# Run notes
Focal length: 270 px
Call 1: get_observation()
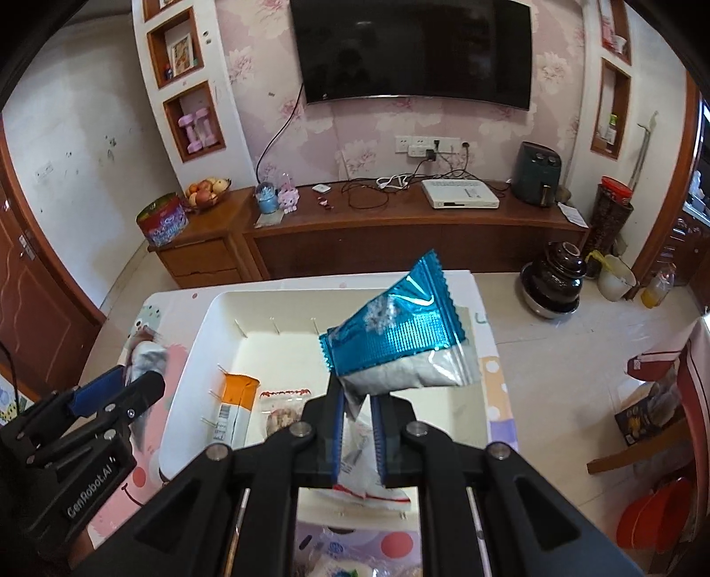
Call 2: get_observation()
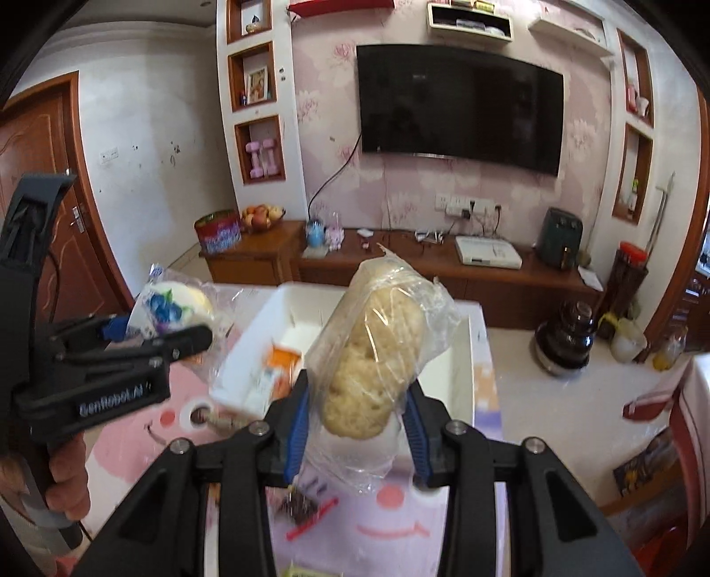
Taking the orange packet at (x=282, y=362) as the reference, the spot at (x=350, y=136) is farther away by 824 mm.
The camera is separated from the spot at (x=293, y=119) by 1124 mm.
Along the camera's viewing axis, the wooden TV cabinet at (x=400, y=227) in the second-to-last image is 1092 mm out.
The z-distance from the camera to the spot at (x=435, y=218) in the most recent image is 1438 mm.
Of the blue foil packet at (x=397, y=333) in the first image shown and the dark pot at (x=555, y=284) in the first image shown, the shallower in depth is the blue foil packet.
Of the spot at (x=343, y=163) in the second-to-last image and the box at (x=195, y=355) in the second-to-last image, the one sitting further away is the spot at (x=343, y=163) in the second-to-last image.
